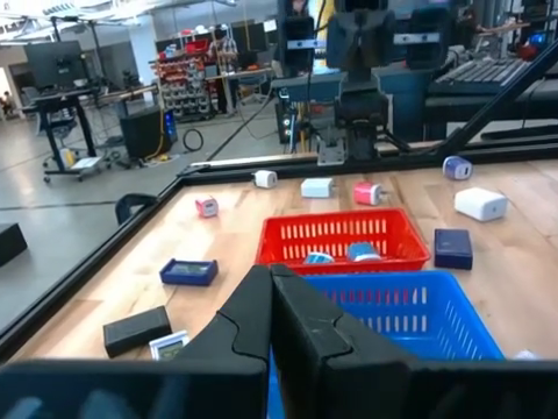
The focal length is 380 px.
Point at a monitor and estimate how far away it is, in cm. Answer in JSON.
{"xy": [54, 57], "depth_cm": 348.8}
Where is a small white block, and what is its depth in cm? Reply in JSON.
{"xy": [315, 186], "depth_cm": 62.7}
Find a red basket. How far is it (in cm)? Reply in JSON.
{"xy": [297, 234], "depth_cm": 44.1}
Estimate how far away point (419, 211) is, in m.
0.528
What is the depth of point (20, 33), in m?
4.722
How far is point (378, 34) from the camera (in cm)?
42.0
